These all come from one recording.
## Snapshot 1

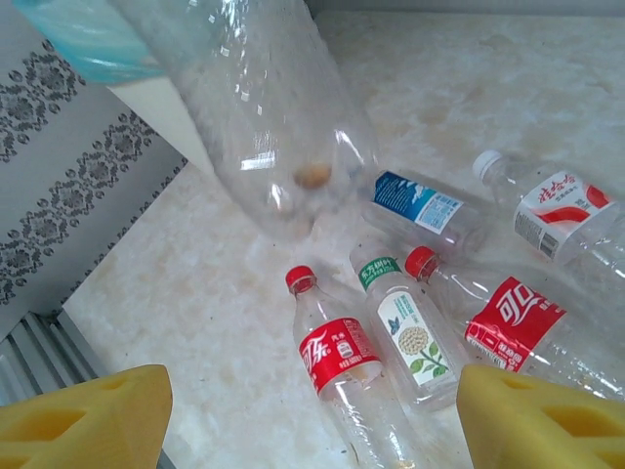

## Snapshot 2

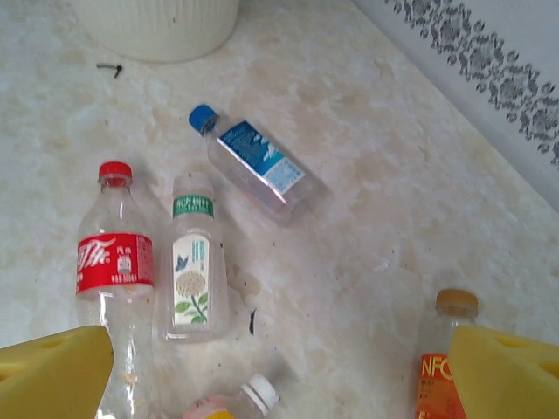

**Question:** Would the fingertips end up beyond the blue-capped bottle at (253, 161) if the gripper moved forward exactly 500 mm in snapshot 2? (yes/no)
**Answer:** Yes

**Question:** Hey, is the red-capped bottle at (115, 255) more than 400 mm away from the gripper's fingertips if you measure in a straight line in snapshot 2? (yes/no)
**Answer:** No

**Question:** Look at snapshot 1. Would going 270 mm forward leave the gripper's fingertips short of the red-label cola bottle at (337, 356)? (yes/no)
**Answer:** No

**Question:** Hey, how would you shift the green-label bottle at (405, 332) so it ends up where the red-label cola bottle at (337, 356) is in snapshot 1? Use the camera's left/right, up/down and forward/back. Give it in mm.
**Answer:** 54 mm to the left, then 22 mm down, then 9 mm forward

